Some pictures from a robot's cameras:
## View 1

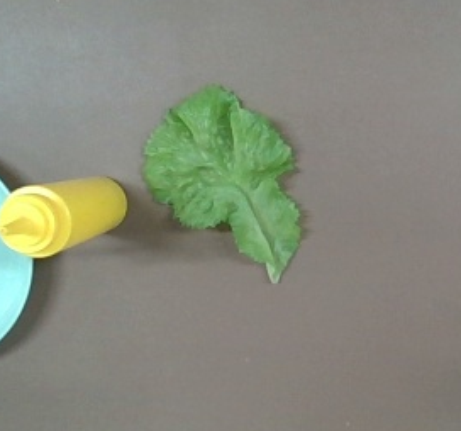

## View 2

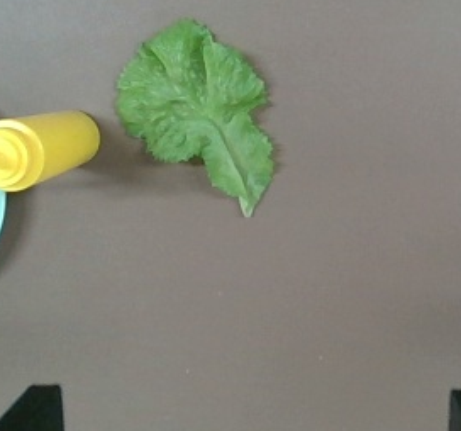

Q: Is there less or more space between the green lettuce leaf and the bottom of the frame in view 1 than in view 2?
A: less
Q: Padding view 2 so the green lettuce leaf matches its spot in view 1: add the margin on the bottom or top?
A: top
